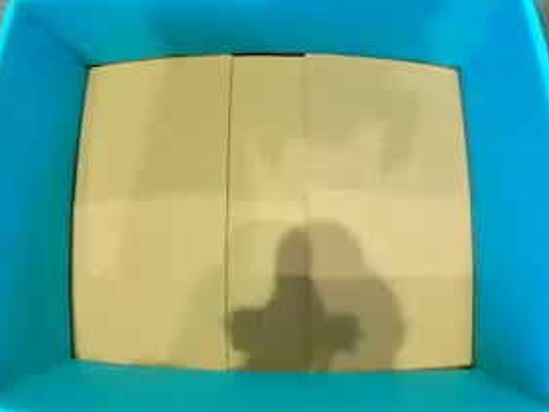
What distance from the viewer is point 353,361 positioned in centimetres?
31.9

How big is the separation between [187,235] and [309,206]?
0.341 feet

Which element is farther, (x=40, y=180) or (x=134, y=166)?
(x=134, y=166)

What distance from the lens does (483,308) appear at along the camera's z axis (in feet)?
1.006

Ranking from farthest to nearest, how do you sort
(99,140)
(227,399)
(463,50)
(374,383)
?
(99,140) > (463,50) > (374,383) > (227,399)

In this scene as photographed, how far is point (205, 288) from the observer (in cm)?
33.5

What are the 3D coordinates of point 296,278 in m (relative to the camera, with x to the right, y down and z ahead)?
(0.017, 0.059, 0.333)

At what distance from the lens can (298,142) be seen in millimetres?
351

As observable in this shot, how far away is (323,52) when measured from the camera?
1.181ft

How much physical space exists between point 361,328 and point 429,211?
0.115 metres

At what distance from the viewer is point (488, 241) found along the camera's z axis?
304mm

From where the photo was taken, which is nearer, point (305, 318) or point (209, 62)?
point (305, 318)

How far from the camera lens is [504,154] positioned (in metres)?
0.277

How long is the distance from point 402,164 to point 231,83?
6.50 inches

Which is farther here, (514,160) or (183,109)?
(183,109)

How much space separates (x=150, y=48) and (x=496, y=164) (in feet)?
1.015

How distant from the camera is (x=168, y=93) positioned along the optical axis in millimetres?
363

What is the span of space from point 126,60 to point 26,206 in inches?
6.68

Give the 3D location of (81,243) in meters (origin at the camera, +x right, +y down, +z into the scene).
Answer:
(-0.173, 0.028, 0.345)

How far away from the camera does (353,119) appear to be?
352 millimetres

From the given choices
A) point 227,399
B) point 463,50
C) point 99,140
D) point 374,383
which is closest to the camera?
point 227,399

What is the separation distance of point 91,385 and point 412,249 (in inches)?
10.85

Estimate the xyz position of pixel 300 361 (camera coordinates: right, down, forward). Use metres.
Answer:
(0.020, 0.126, 0.321)
